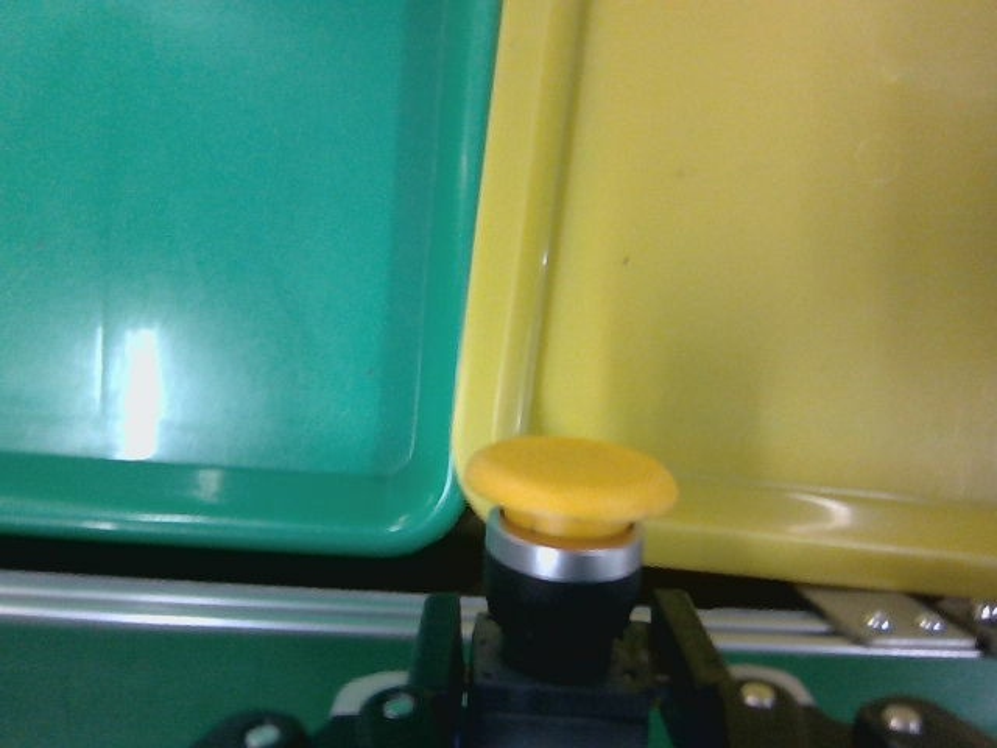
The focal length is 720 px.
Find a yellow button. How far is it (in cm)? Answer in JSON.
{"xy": [558, 486], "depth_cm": 13.1}
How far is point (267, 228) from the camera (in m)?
0.239
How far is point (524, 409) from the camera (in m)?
0.237
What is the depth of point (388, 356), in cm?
24.3
